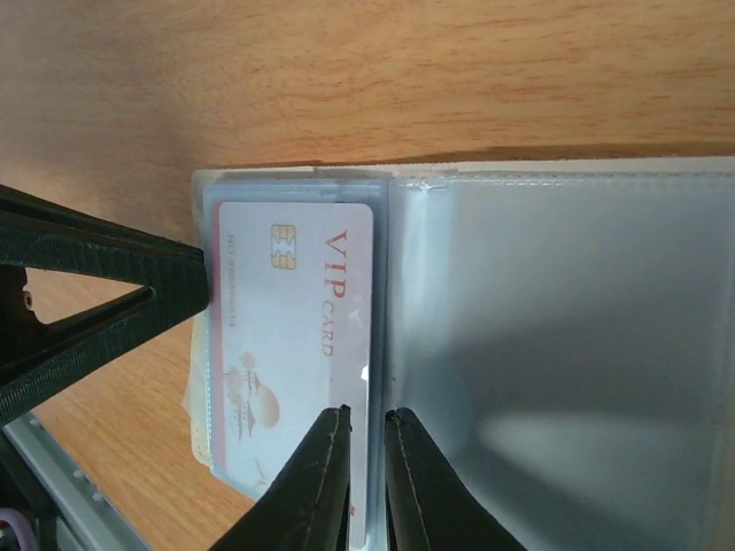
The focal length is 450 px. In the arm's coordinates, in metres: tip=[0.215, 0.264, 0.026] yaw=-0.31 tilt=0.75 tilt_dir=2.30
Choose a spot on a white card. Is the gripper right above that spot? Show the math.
White card: at (292, 263)
Spot straight below the gripper: (404, 411)
Offset right in the picture ≈ -0.029 m
Offset up in the picture ≈ 0.034 m
Picture right, in the arm's axes = (cos(yaw), sin(yaw)) = (cos(-0.31), sin(-0.31)) = (0.952, -0.305)
Picture up, in the arm's axes = (-sin(yaw), cos(yaw)) = (0.305, 0.952)
Move = offset right × picture right + offset up × picture up = -0.029 × (0.952, -0.305) + 0.034 × (0.305, 0.952) = (-0.017, 0.041) m
Goal = tip + move = (0.215, 0.264) + (-0.017, 0.041) = (0.198, 0.305) m
Length of the move = √((-0.017)² + 0.041²) = 0.044 m
Lined up (within 0.02 m)? 0.044 ≥ 0.02, so no
